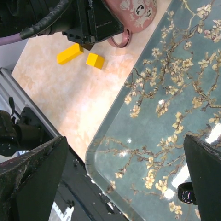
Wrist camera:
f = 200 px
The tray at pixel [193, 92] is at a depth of 31.4 centimetres.
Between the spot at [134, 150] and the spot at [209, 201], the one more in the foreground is the spot at [209, 201].
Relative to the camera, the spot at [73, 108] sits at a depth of 47.5 centimetres.
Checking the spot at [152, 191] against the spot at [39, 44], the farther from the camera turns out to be the spot at [39, 44].
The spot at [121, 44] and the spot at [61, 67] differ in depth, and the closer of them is the spot at [121, 44].
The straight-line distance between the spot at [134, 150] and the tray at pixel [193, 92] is 14.8 centimetres.
